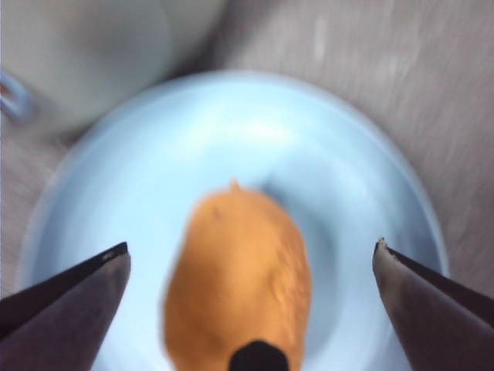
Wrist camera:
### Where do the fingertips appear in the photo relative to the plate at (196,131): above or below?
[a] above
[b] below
b

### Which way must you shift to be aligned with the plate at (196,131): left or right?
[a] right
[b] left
b

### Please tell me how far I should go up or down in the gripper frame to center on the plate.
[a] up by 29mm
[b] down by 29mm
a

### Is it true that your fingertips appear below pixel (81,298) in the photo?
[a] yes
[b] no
b

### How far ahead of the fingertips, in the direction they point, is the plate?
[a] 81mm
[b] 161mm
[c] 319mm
a

